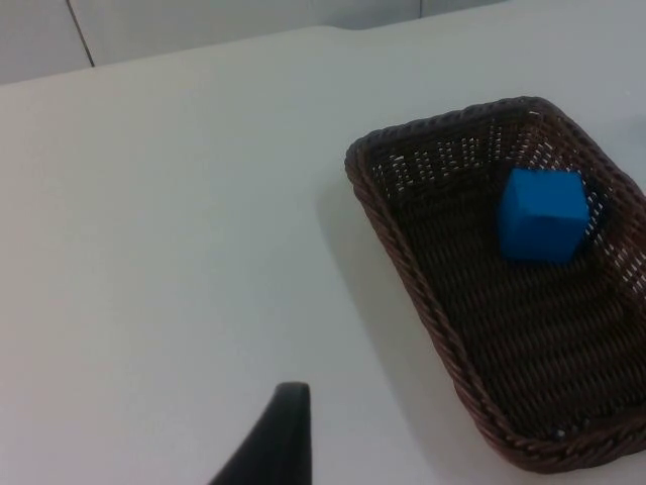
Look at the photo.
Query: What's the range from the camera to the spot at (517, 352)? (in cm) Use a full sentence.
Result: The spot at (517, 352) sits 43.8 centimetres from the camera.
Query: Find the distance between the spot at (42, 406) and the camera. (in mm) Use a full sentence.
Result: The spot at (42, 406) appears at a camera distance of 435 millimetres.
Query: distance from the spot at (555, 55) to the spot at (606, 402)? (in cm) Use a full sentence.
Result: The estimated distance from the spot at (606, 402) to the spot at (555, 55) is 42.3 centimetres.
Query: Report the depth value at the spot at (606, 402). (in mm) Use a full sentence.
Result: In this image, the depth of the spot at (606, 402) is roughly 410 millimetres.
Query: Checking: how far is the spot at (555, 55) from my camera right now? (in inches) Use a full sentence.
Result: The range from the camera to the spot at (555, 55) is 26.9 inches.
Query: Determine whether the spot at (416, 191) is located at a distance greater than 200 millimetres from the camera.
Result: yes
